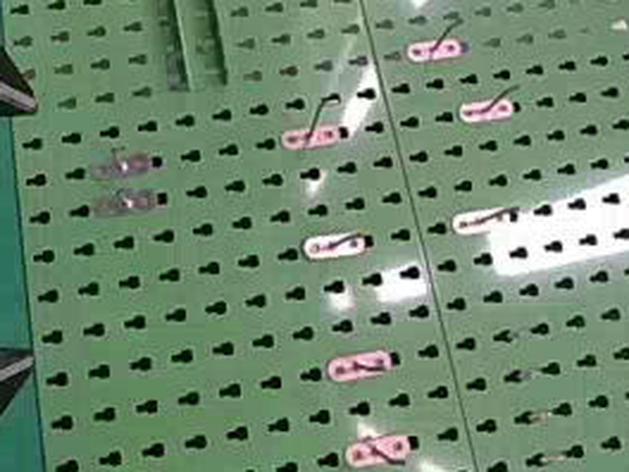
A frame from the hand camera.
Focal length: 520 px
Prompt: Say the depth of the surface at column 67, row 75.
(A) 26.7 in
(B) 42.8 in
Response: A

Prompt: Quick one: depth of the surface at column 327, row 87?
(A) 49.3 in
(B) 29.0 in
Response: B

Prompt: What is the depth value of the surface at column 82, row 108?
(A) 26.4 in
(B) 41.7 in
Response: A

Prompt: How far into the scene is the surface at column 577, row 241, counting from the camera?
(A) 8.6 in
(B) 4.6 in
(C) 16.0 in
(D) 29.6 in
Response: D

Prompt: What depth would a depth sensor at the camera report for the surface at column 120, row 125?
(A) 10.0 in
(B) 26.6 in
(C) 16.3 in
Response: B

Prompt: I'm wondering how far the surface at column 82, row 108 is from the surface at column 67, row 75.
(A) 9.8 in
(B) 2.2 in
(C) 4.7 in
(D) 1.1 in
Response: B

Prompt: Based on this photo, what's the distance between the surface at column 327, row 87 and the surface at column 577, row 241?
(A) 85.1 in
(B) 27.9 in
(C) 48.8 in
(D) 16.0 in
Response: D

